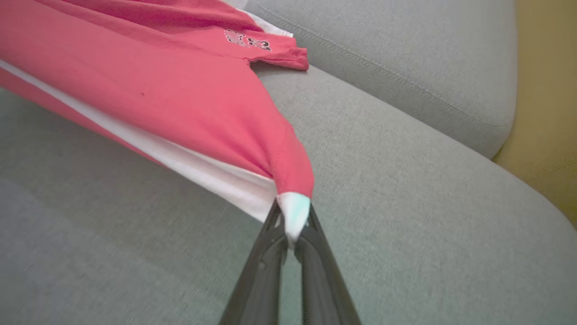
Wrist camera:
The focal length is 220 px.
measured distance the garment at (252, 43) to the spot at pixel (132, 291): 28.4 centimetres
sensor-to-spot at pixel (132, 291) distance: 14.9 centimetres
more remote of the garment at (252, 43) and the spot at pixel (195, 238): the garment at (252, 43)
